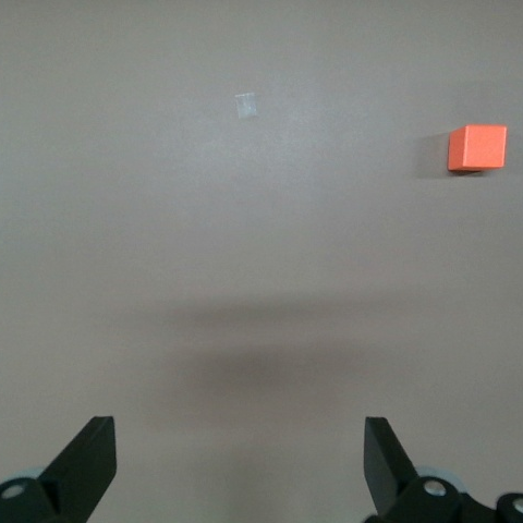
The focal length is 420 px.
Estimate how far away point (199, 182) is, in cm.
55.9
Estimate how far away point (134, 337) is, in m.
0.589
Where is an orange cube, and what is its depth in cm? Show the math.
Pixel: (476, 146)
Endpoints: (477, 124), (477, 170)
Apparent size = 170 - 124 = 46 px
True size ≈ 5.4 cm
Distance from the camera = focal length × true size / apparent size = 420 × 5.4 / 46 = 49.3 cm
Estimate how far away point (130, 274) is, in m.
0.577
